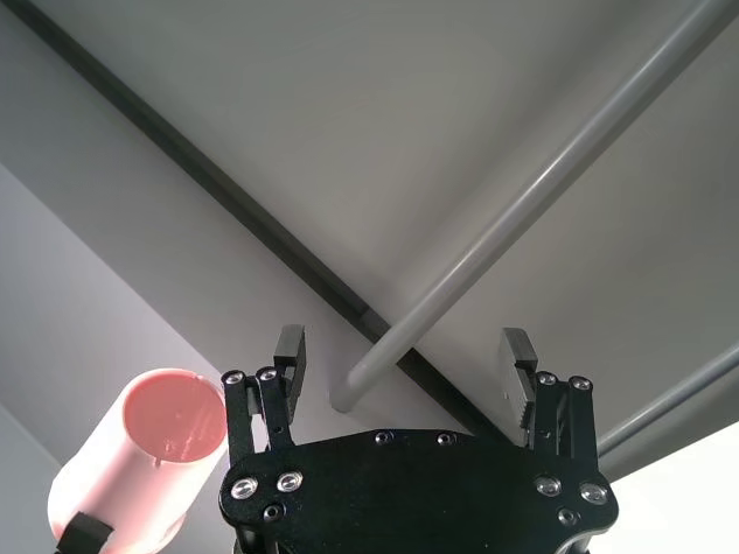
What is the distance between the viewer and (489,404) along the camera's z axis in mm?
969

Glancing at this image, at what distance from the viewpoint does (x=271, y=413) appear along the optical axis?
132 millimetres

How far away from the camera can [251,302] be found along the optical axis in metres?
0.864

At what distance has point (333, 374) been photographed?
2.850 ft

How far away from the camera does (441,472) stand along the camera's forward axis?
0.108 meters

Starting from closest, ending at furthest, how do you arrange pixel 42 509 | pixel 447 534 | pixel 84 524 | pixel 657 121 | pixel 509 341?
pixel 447 534, pixel 509 341, pixel 84 524, pixel 657 121, pixel 42 509

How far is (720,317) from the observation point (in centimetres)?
76.8

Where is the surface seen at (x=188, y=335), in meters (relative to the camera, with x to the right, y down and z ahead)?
(-0.282, 0.091, 0.716)

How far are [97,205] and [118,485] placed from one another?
2.393ft

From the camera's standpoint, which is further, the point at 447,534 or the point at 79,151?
the point at 79,151

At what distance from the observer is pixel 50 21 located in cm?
105.5

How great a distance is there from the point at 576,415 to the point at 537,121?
76.3cm

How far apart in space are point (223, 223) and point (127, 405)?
82.9 centimetres

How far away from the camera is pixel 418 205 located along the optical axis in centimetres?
89.1

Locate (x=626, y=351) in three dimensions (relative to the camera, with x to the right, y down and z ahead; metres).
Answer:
(0.470, 0.137, 0.833)

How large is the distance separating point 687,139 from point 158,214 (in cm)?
91.5

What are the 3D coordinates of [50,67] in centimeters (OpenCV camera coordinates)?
(-68.8, -45.4, 99.3)

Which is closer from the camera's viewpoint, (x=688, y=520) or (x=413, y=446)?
(x=413, y=446)

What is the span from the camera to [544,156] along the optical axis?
2.644 feet

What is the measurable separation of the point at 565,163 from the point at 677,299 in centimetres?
37.5

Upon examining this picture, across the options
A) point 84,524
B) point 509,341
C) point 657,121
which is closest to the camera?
point 509,341

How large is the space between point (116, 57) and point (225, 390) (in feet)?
3.753

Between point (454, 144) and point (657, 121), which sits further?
point (454, 144)
